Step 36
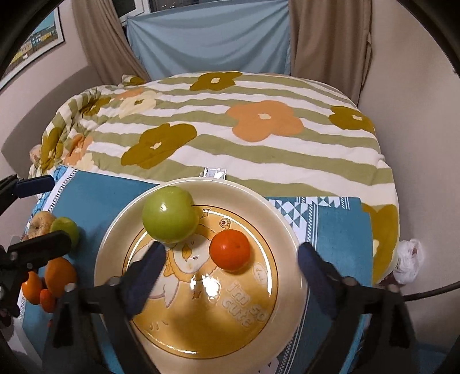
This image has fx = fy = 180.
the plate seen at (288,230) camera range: 5.6 inches
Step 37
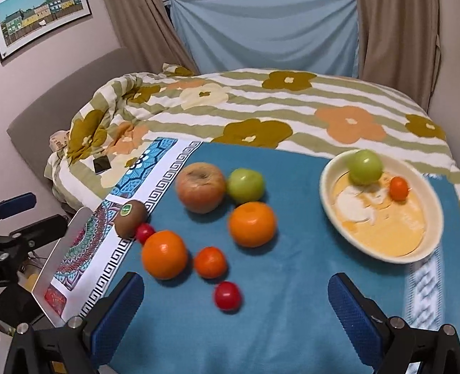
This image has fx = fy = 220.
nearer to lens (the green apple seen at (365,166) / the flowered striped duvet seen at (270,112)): the green apple
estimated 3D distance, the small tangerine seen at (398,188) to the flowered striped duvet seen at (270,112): 26.2 inches
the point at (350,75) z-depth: 48.4 inches
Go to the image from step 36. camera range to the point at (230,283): 5.9 inches
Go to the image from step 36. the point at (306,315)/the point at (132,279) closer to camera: the point at (132,279)
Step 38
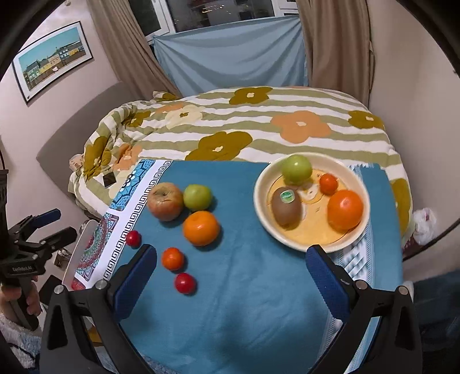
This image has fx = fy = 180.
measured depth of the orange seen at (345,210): 8.4 inches
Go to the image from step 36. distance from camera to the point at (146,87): 35.1 inches
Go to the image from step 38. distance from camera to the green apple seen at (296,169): 11.1 inches
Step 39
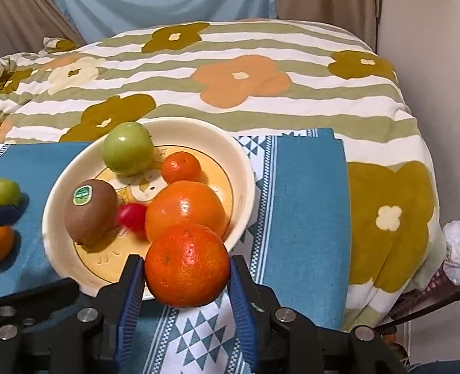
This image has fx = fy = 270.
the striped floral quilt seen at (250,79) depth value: 28.5 inches
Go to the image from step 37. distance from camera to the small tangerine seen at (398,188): 9.9 inches
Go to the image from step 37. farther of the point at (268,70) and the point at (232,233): the point at (268,70)
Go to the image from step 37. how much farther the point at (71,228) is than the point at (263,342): 4.9 inches
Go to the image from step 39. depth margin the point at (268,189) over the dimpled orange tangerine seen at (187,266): 5.9 inches
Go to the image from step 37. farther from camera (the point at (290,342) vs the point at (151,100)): the point at (151,100)
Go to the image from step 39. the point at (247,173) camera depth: 8.9 inches
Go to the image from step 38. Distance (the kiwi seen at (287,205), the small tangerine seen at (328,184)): 3.7 inches
